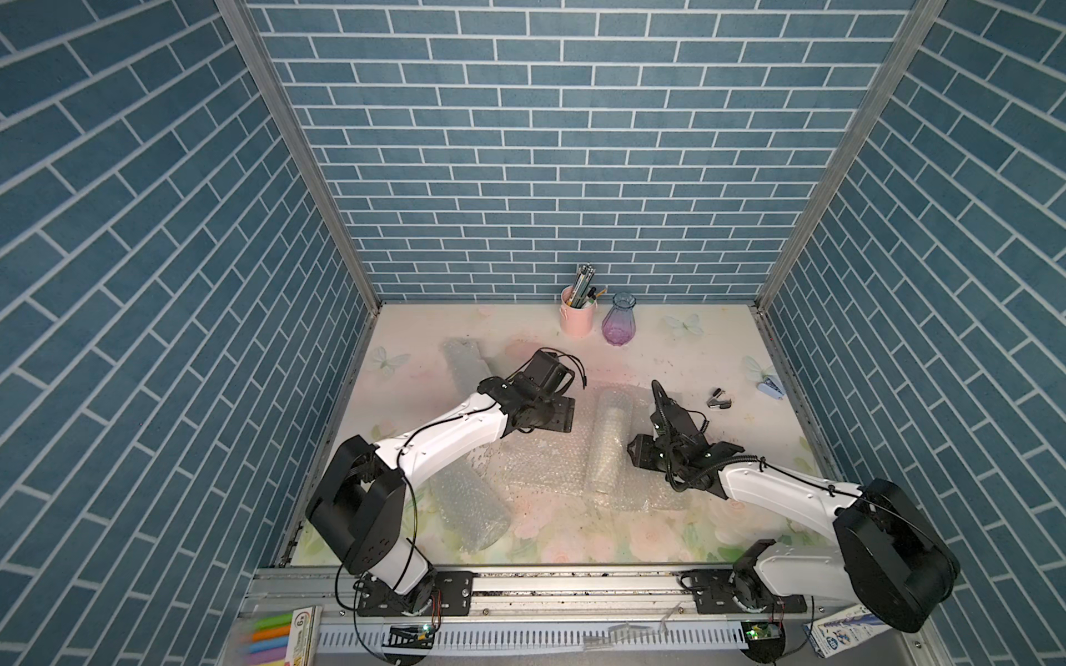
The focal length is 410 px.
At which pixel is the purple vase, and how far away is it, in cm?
(619, 322), 107.3 cm
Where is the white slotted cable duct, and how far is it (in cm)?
(372, 637), 71.3 cm
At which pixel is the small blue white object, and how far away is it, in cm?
(771, 386), 103.1 cm
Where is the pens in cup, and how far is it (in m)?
(583, 294), 1.101 m
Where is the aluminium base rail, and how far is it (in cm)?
(502, 595), 76.6 cm
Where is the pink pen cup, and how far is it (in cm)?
(576, 321), 112.3 cm
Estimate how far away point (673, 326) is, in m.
1.188
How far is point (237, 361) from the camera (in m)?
0.730
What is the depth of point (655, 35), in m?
0.746
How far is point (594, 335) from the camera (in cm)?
116.0
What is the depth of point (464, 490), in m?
0.799
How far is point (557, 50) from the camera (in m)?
0.767
